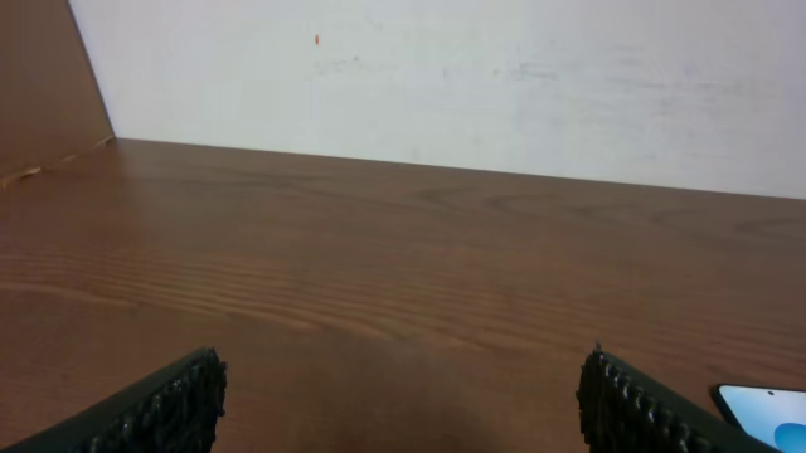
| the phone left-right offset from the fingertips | right 23.9 centimetres |
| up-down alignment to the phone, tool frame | down 15.6 centimetres |
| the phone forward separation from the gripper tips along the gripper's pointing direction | 11.9 centimetres |
